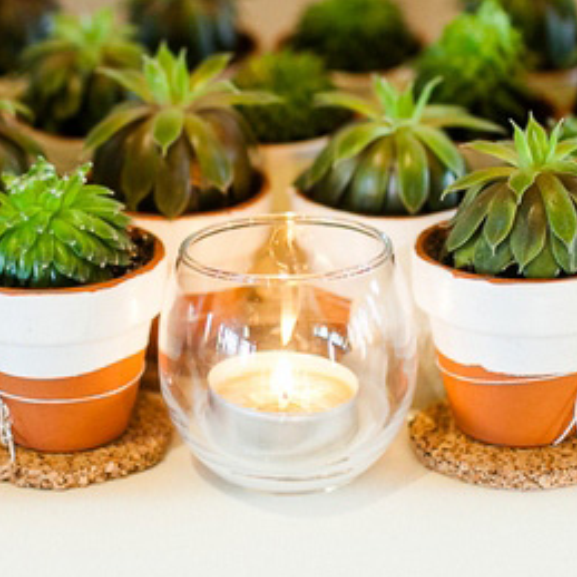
Prompt: What distance separates the small plant pot at (x=517, y=344) from the camera?
A) 166.1 centimetres
B) 59.8 centimetres
C) 99.7 centimetres
D) 35.9 centimetres
Response: B

Prompt: narrower than 10 centimetres, the clear glass candle holder?
A) Yes
B) No
Response: A

Prompt: How far from the camera would you say the clear glass candle holder is?
A) 16.4 centimetres
B) 59.8 centimetres
C) 31.3 centimetres
Response: B

